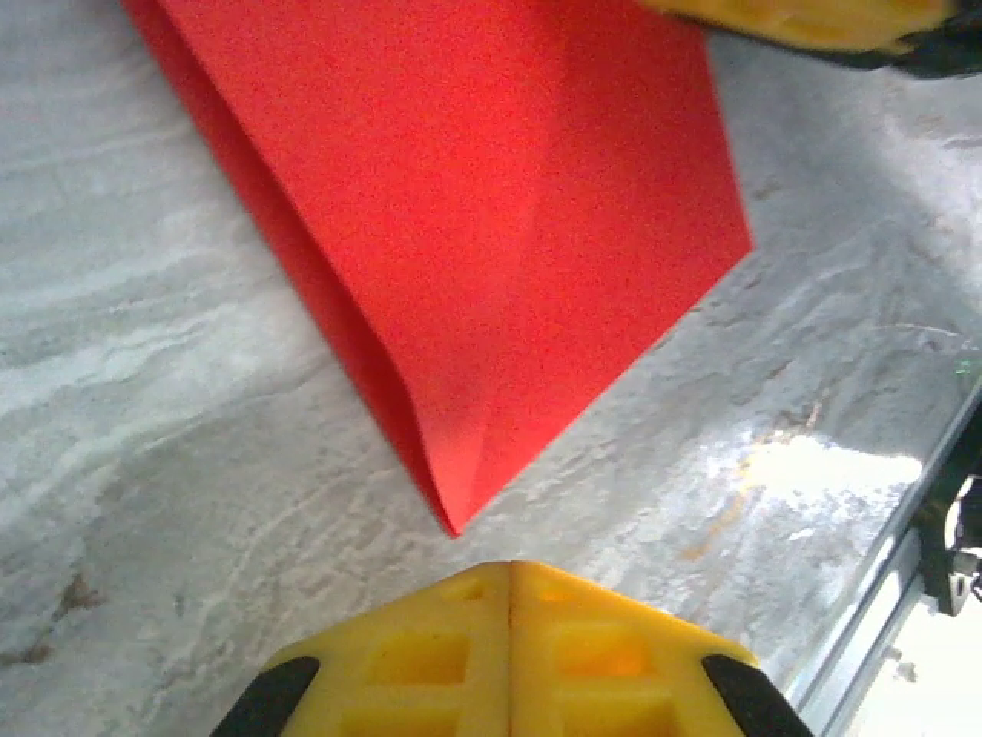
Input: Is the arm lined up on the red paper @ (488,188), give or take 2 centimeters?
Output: No
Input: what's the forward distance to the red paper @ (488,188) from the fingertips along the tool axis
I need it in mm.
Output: 30 millimeters
